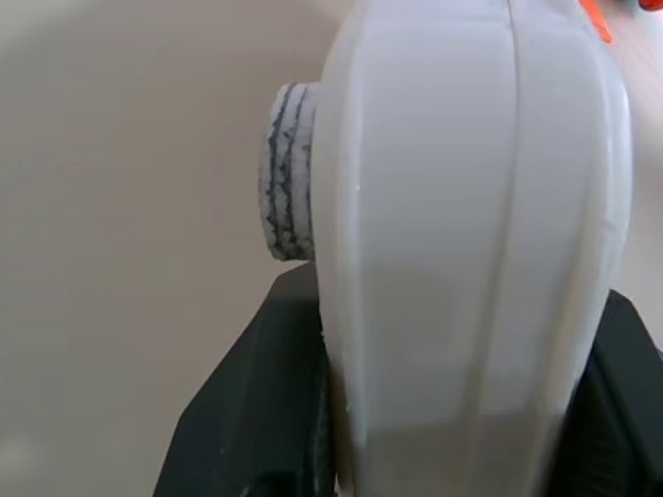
What distance is there between the point at 232,351 and the point at 323,114?
A. 20.1 cm B. 5.2 cm C. 2.6 cm D. 10.2 cm
C
What is the distance between the point at 385,55 and the point at 377,418, measured point to point?
A. 6.8 cm B. 3.5 cm C. 13.2 cm
B
Estimate the distance that separates the point at 293,357 and the point at 334,341.
0.6 cm
Estimate the distance between the camera and the point at 232,351.
A. 4.4 cm B. 6.9 cm
B
Depth to the point at 385,55, please.
A. 11.5 cm B. 3.1 cm C. 5.9 cm
C
Could you estimate how far the point at 334,341 is from the camera?
A. 6.2 cm B. 3.1 cm C. 12.4 cm
A
What distance separates the point at 293,357 from the camera?
A. 6.5 cm B. 9.6 cm
A
Depth reading at the point at 547,132?
A. 2.6 cm B. 5.6 cm
B
